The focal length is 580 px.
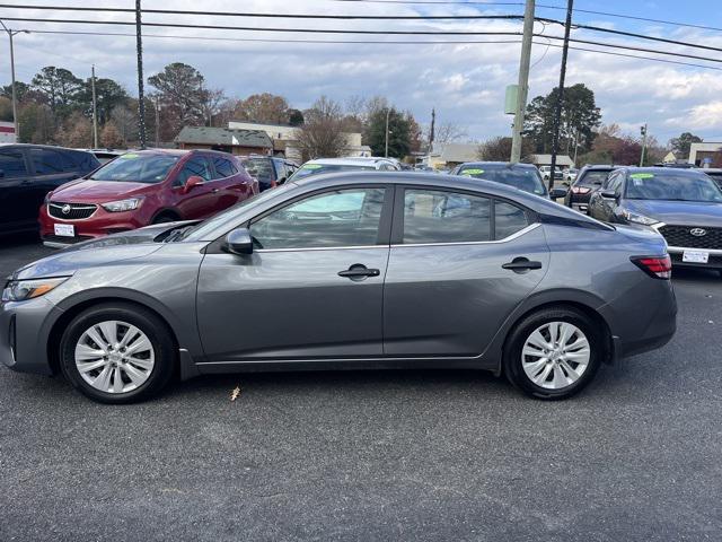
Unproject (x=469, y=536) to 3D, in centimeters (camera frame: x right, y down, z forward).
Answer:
(49, 120, 263)

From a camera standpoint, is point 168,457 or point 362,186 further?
point 362,186

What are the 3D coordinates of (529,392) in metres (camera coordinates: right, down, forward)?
(1.19, 0.86, 4.11)

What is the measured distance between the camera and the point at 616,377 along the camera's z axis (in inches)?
183

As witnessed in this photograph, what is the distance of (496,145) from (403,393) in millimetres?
59017

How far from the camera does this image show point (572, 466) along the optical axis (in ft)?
10.7

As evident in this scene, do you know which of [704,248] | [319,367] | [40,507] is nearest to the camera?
[40,507]

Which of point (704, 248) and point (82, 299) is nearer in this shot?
point (82, 299)

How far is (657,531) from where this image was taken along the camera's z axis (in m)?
2.70

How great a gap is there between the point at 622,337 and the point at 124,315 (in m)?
3.38

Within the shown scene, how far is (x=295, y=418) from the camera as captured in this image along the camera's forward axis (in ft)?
12.4

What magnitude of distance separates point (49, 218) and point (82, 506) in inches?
248

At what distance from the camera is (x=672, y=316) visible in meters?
4.22

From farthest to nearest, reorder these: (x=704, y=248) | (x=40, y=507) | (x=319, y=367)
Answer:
(x=704, y=248), (x=319, y=367), (x=40, y=507)

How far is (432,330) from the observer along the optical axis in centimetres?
394

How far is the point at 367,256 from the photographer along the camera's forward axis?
3.87m

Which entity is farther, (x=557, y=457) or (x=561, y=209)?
(x=561, y=209)

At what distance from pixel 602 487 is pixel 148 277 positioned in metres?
2.95

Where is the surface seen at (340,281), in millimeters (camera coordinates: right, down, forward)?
(-137, 70, 3812)

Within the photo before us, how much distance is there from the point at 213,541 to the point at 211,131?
74.9 m

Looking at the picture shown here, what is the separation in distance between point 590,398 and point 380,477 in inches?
75.8

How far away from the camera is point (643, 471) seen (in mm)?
3230

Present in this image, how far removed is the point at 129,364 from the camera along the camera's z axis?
3848 millimetres
